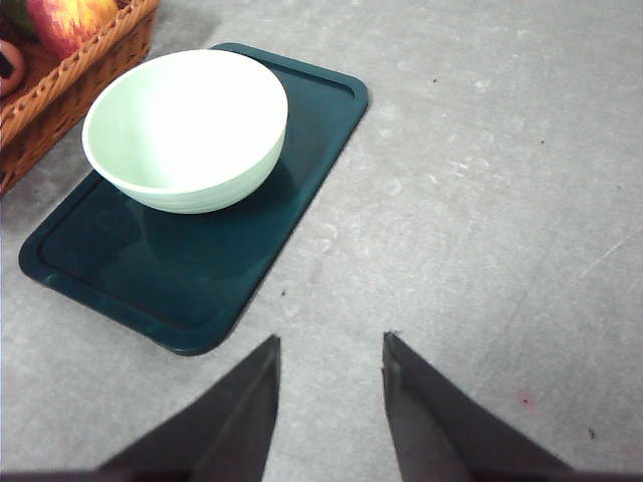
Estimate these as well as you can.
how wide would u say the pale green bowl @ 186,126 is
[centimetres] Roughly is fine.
13 cm.
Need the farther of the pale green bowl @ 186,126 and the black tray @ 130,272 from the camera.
The pale green bowl.
